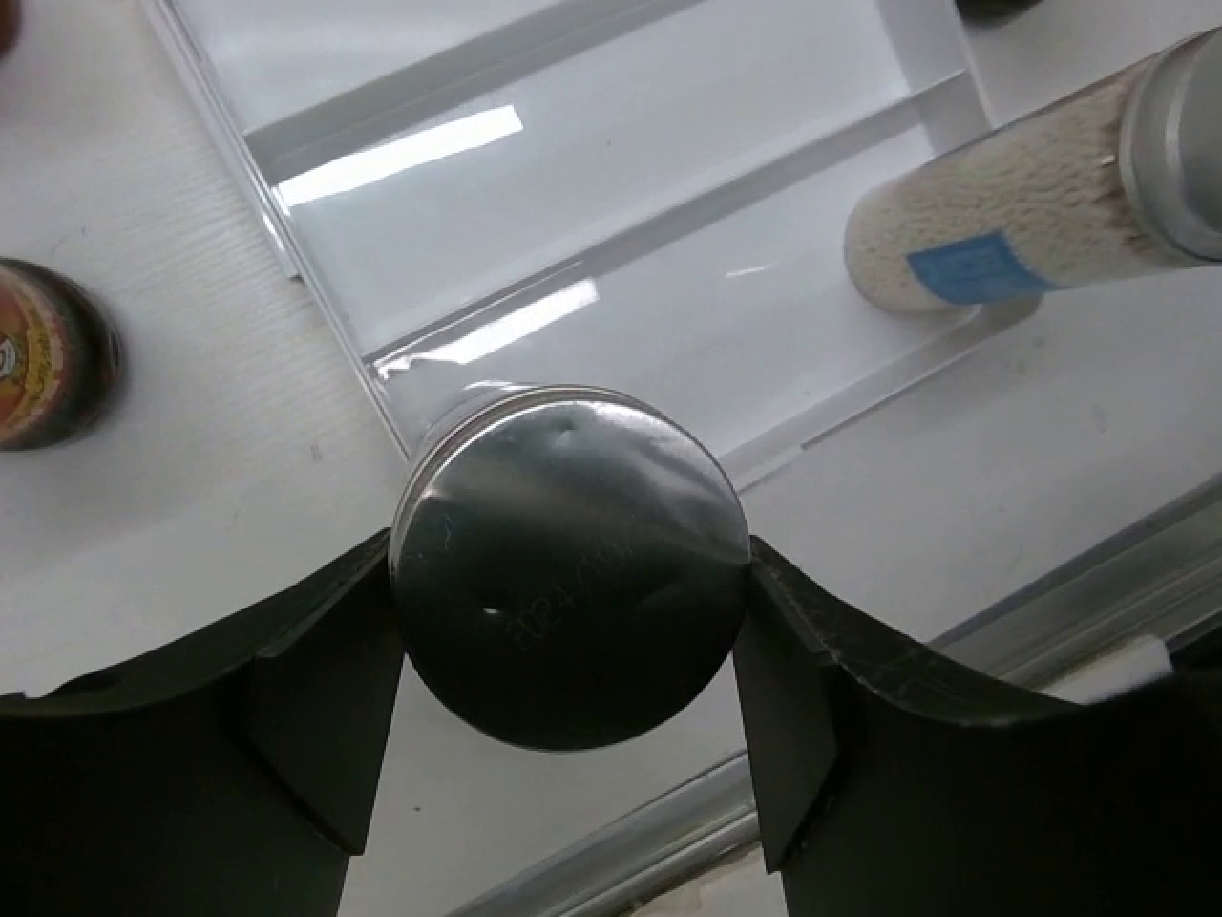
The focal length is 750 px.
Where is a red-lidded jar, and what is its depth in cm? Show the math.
Position in the image: (58, 342)
Opposite edges: (60, 276), (60, 442)
Apparent span = 442 - 276 = 166 px
Actual span ≈ 5.6 cm
Distance from the camera = focal length · actual span / apparent span = 750 · 5.6 / 166 = 25.3 cm
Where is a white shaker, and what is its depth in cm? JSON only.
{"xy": [1096, 190], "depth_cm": 20.1}
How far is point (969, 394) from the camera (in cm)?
34.9
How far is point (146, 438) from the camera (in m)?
0.283
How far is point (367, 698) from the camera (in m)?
0.120
